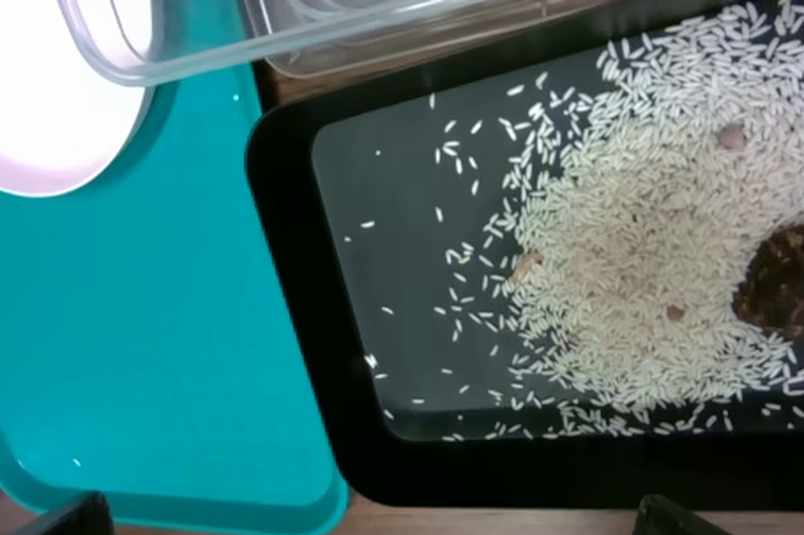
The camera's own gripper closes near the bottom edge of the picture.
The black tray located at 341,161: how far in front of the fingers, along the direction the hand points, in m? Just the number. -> 0.194
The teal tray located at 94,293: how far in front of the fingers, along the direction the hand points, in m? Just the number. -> 0.246
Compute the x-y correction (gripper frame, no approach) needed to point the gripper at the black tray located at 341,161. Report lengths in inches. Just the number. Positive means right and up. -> -0.5, 1.0
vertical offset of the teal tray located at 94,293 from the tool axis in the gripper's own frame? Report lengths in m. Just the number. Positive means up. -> -0.060
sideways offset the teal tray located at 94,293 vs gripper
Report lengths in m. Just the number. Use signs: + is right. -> -0.168
